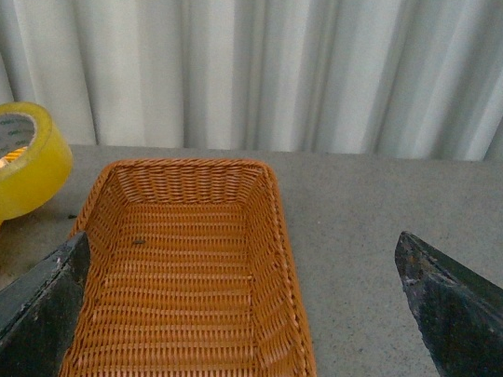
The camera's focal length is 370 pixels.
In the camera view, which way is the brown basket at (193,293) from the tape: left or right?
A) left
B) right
B
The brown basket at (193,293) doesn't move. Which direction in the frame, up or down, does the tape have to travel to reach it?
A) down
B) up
A
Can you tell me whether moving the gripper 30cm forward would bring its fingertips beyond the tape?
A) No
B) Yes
B
